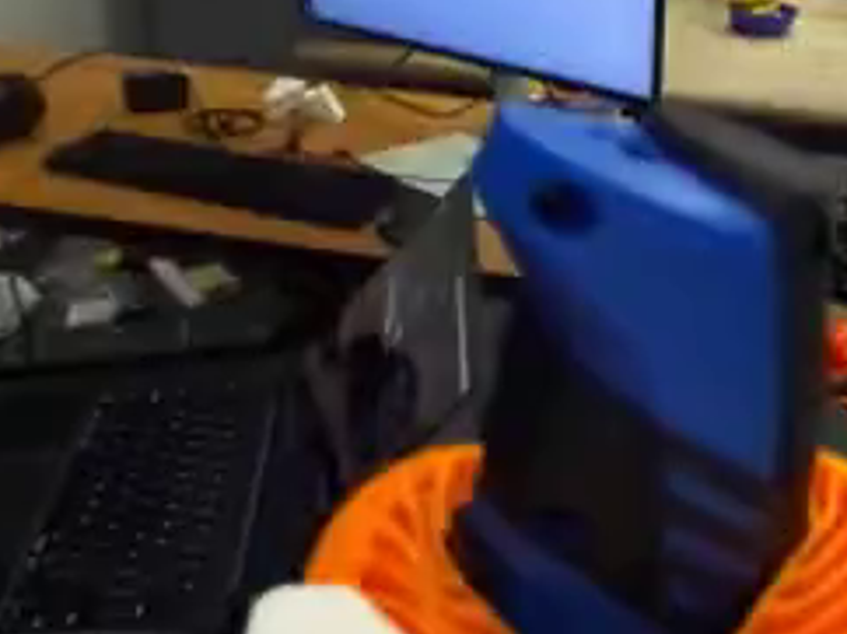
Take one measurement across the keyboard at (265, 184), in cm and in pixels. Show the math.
Actual size ~ 50.0 cm
Edges: (55, 152), (394, 205)
Size in pixels = sqrt((394 - 55)**2 + (205 - 152)**2) = 343 px
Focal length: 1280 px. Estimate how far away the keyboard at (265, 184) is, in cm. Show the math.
Distance from the camera = focal length * actual size / size in pixels = 1280 * 50.0 / 343 = 186.6 cm
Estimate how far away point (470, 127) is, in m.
2.08
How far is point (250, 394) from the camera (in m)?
0.99
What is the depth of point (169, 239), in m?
1.65
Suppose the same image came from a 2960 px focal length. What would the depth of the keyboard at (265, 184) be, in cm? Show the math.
Distance from the camera = focal length * actual size / size in pixels = 2960 * 50.0 / 343 = 431.5 cm
